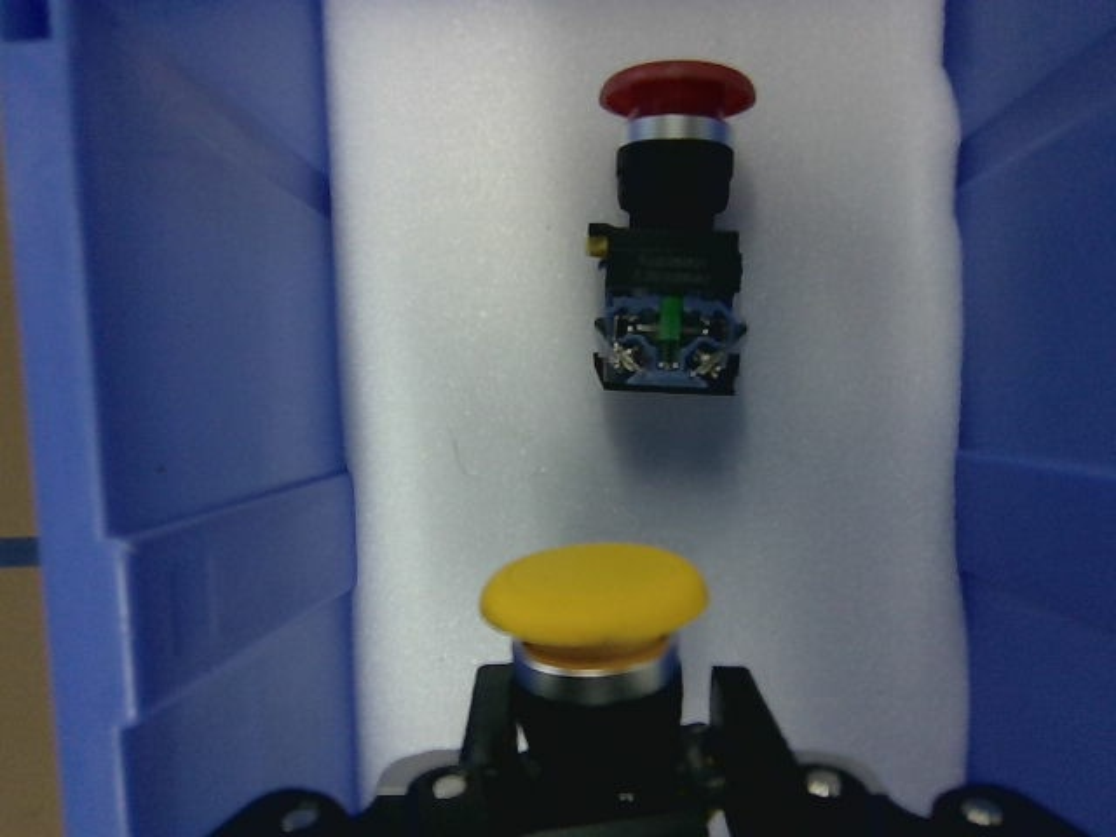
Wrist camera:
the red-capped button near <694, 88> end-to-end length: 4 cm
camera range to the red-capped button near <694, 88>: 19 cm
